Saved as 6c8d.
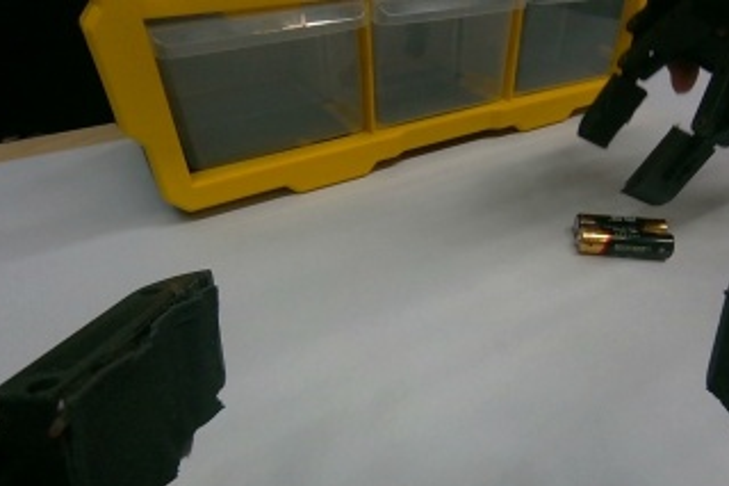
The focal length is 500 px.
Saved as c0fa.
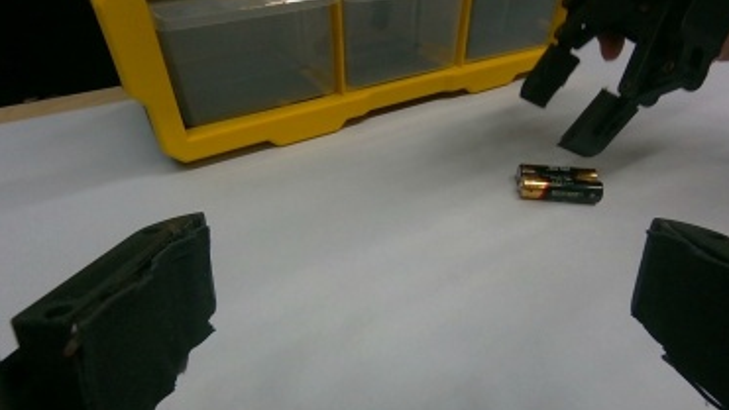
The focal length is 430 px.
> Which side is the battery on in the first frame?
right
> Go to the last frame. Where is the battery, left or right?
right
